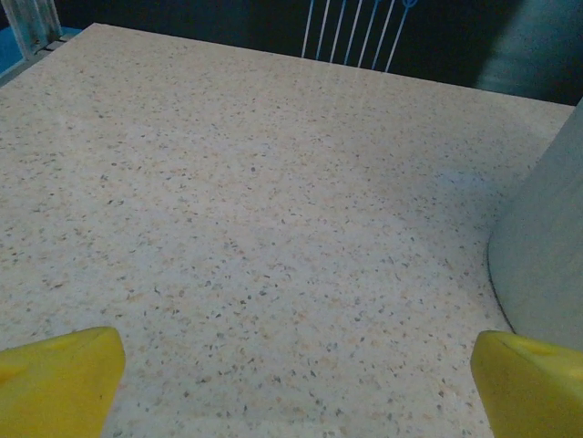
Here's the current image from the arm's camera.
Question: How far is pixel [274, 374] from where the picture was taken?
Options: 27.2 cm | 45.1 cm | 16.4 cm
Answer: 16.4 cm

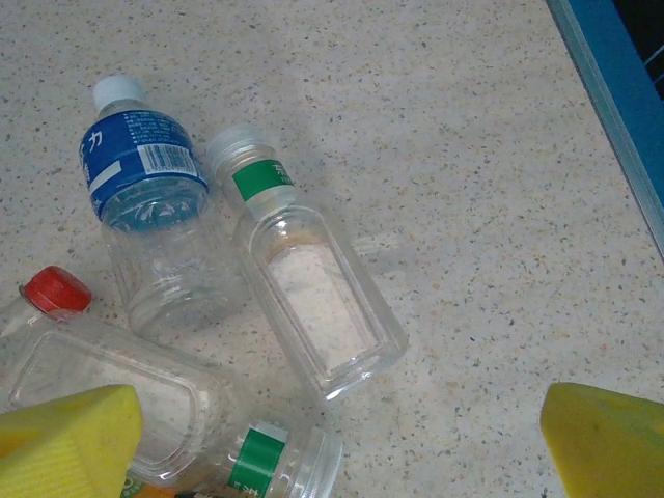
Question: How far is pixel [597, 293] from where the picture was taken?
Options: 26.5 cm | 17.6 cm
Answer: 26.5 cm

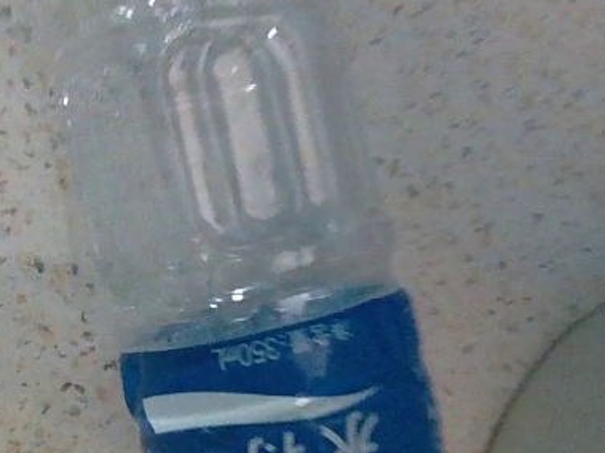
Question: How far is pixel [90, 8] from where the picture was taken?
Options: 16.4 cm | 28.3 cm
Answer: 16.4 cm

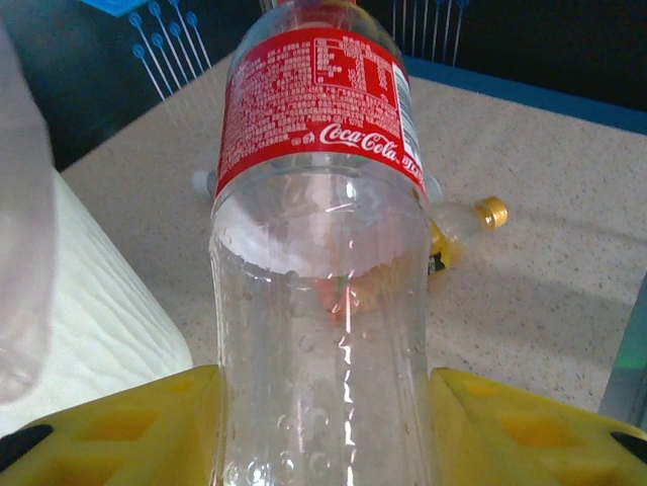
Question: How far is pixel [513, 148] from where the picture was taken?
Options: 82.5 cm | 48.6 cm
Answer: 48.6 cm

